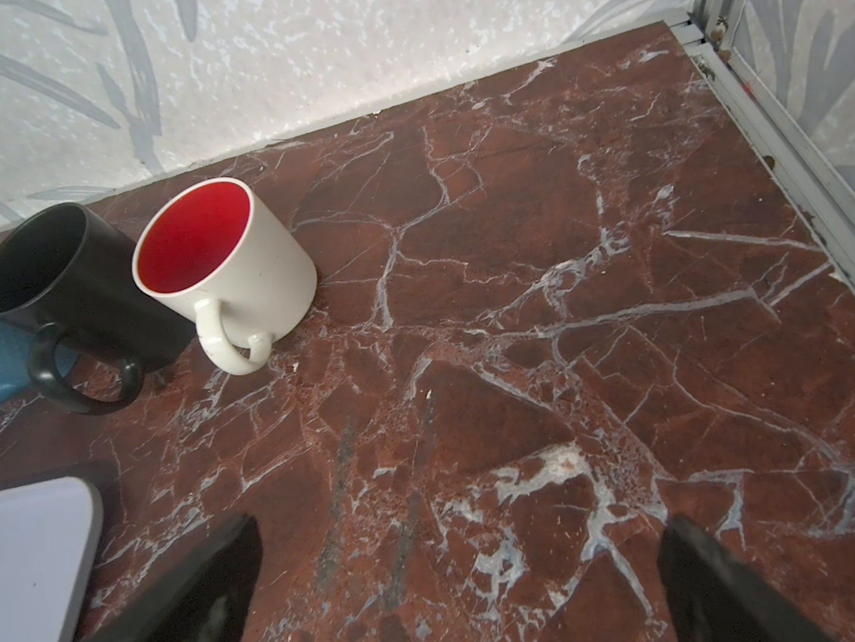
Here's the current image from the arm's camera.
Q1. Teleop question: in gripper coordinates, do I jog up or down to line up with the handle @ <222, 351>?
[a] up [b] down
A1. [b] down

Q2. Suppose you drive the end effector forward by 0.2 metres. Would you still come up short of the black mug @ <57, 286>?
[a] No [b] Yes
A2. [a] No

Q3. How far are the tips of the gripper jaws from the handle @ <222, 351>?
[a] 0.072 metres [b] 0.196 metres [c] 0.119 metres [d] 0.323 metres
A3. [b] 0.196 metres

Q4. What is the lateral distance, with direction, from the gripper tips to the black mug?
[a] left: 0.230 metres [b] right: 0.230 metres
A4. [a] left: 0.230 metres

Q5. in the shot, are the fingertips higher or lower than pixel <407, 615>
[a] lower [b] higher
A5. [b] higher

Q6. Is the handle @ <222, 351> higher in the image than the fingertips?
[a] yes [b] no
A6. [a] yes

